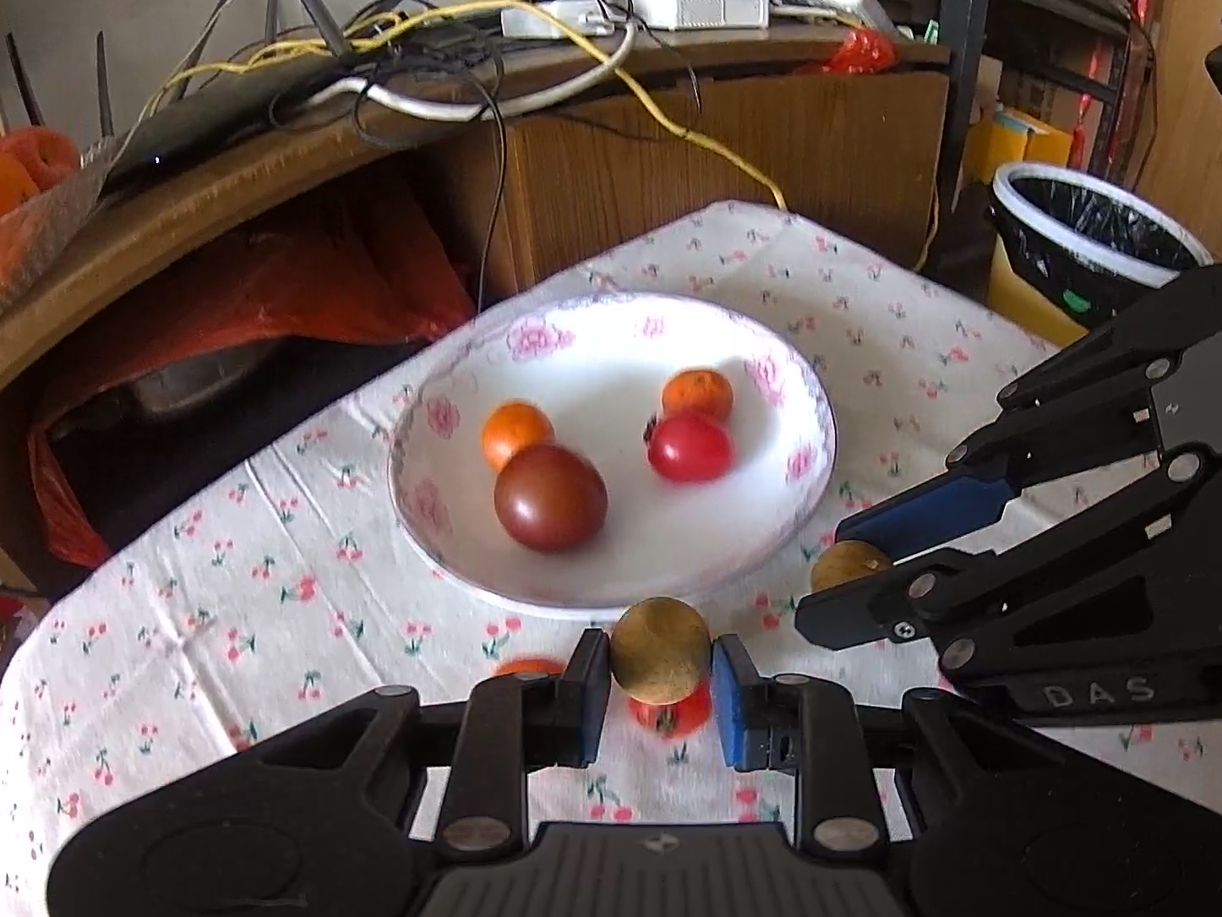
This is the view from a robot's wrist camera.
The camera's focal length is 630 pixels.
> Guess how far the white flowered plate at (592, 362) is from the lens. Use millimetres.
The white flowered plate at (592, 362) appears at a camera distance of 311 millimetres.
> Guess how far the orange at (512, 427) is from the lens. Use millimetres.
The orange at (512, 427) appears at a camera distance of 251 millimetres.
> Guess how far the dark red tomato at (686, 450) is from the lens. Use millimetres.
The dark red tomato at (686, 450) appears at a camera distance of 247 millimetres.
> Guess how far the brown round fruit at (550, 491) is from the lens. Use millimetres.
The brown round fruit at (550, 491) appears at a camera distance of 219 millimetres.
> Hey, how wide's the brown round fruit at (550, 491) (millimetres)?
The estimated width of the brown round fruit at (550, 491) is 42 millimetres.
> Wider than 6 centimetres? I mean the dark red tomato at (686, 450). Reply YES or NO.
NO
